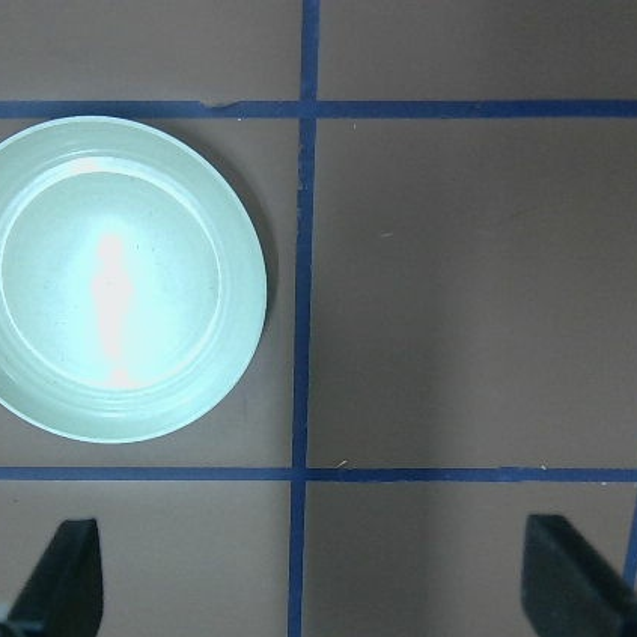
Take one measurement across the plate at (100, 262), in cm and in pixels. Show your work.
Actual size ≈ 19.9 cm
Edges: (100, 118), (100, 441)
Apparent size = 441 − 118 = 323 px
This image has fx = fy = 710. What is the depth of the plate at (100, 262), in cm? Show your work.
Depth = focal length × actual size ÷ apparent size = 710 × 19.9 ÷ 323 = 43.7 cm
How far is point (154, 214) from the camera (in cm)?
42.7
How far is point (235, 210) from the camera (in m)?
0.412
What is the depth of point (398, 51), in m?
0.402
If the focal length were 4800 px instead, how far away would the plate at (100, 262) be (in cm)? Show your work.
Depth = focal length × actual size ÷ apparent size = 4800 × 19.9 ÷ 323 = 295.7 cm
